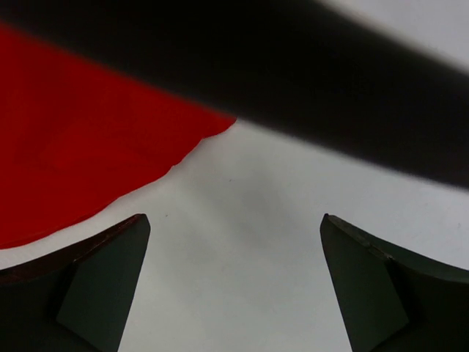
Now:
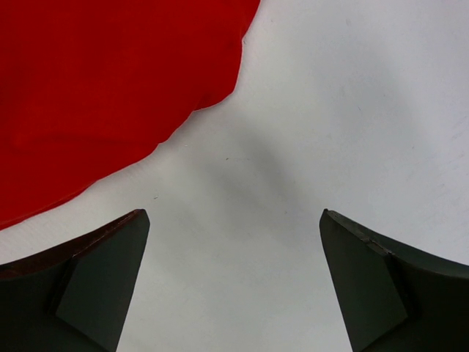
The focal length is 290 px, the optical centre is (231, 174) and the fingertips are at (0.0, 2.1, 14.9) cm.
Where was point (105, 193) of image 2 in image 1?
[122, 211]
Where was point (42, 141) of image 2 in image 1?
[72, 164]
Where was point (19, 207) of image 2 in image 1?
[48, 222]
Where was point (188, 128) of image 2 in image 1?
[198, 154]
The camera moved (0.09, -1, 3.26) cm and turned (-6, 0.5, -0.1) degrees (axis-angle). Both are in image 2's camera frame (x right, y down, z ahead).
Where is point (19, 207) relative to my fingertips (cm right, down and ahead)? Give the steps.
In image 1: (48, 222)
Lens distortion: small
Corrected for the turn = (48, 222) rotated by (6, -0.5, 0.1) degrees = (47, 191)
Parallax in x = 47 - 19 = 28 px
Pixels from centre = 47 - 231 = -184 px
Depth = (focal length · move right - pixels from centre · move ahead) / parallax = (290 · 0.09 - (-184) · 3.26) / 28 = (26.1 - (-599.84)) / 28 = 625.94 / 28 = 22.4 cm
Right of the camera ≈ -16.7 cm
Down from the camera ≈ 2.6 cm
From the fingertips = (right, down, depth) - fingertips = (-16.7, 2.6, 22.4) - (0.0, 2.1, 14.9) = (-16.7, 0.5, 7.5) cm
Would closing now pinch that exact spot? no
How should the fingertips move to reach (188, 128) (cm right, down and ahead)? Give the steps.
In image 1: (198, 154)
Lens distortion: small
Corrected for the turn = (198, 154) rotated by (6, -0.5, 0.1) degrees = (195, 123)
Parallax in x = 195 - 188 = 7 px, too small to triangulate
Depth ≈ 22.8 cm
Right of the camera = (x - centre x) · depth / focal length = (188 - 231) · 22.8 / 290 = -3.4 cm
Down from the camera = (y - centre y) · depth / focal length = (128 - 174) · 22.8 / 290 = -3.6 cm
From the fingertips = (right, down, depth) - fingertips = (-3.4, -3.6, 22.8) - (0.0, 2.1, 14.9) = (-3.4, -5.7, 7.9) cm
Would closing now pinch that exact spot? no
